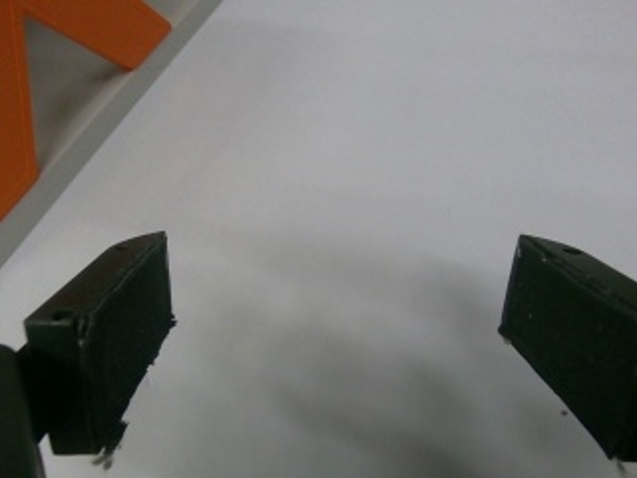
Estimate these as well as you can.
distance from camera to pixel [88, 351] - 2.4 in
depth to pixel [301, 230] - 6.1 in
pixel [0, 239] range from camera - 6.0 in
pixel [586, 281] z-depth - 3.0 in
